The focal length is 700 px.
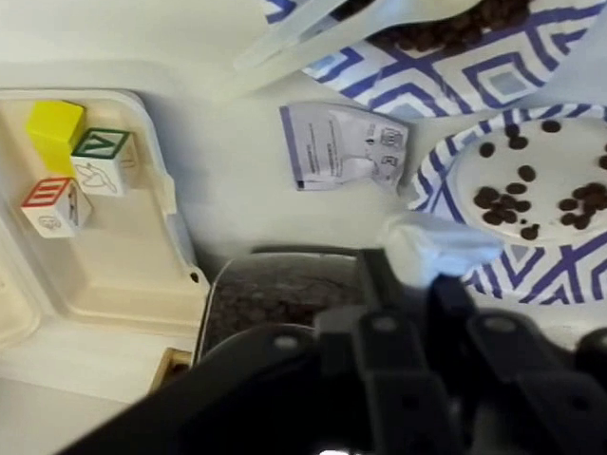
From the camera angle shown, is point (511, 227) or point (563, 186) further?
point (511, 227)

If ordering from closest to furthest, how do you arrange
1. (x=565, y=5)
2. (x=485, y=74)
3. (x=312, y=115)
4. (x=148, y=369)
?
(x=565, y=5), (x=485, y=74), (x=312, y=115), (x=148, y=369)

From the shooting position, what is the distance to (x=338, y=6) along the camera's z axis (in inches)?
12.84

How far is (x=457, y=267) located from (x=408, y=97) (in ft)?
0.647

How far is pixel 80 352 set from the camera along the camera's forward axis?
659mm

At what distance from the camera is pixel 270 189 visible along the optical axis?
45.0 centimetres

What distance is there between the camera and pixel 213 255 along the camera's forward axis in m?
0.510

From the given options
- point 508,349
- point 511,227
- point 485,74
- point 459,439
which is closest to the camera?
point 459,439

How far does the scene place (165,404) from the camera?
10.2 centimetres

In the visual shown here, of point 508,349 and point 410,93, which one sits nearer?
point 508,349

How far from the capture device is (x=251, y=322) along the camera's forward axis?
401 mm

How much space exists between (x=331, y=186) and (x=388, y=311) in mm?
303

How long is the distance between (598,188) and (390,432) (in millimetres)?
344

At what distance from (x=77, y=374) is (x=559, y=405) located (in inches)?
25.95

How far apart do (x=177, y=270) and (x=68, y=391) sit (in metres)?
0.286

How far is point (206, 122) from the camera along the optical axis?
421 mm

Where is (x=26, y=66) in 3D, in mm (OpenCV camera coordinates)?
(-170, -98, 419)

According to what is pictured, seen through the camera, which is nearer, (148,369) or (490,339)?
(490,339)

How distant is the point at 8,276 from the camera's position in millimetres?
555

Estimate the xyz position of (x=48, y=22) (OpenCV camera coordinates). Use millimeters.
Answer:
(-146, -118, 393)

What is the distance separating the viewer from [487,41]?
0.336 m

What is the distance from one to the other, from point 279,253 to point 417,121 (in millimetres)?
128

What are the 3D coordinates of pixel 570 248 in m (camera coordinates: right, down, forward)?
(0.159, 0.012, 0.425)
